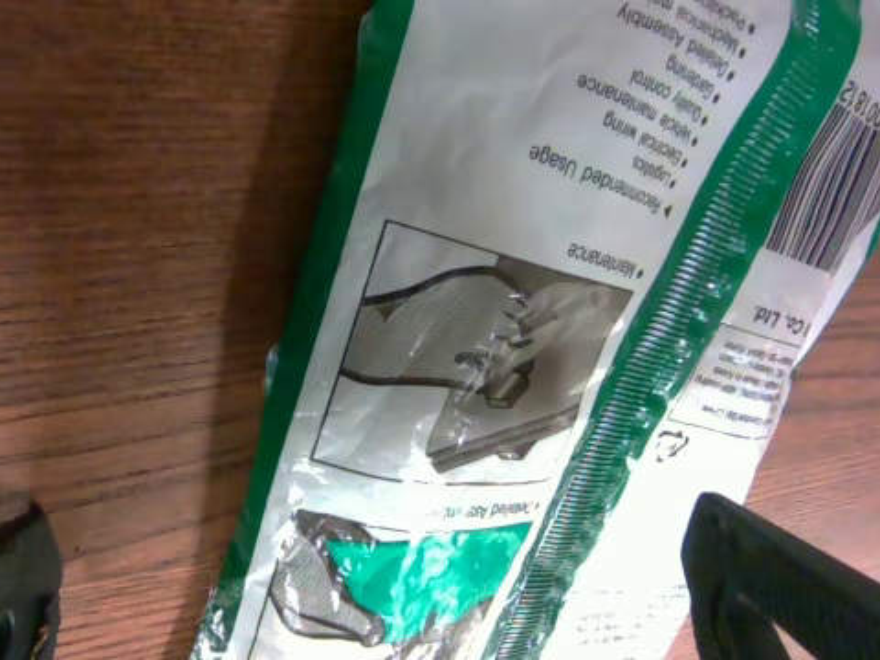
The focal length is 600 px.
> From the jaws, how far left or right is the barcode at pixel (x=838, y=191)? Roughly is fine. Say it as you would aloud.
Right: nine centimetres.
> Report the distance the barcode at pixel (x=838, y=191) lies ahead of the fingertips along the gripper's heading. Roughly is fine. Say it as you would aloud.
Four centimetres.
> how much to nudge the hand left or right for the packet at pixel (x=631, y=171)
Roughly is fine. Say it as you would aloud.
Right: five centimetres.
> Give me the depth of the packet at pixel (x=631, y=171). Roughly is fine. Say it as you would aloud.
Nine centimetres.
> How much up or down, in end-effector terms, separates the jaws' aim from the barcode at pixel (x=838, y=191)? Roughly is fine. Say it as you would aloud.
Up: five centimetres.
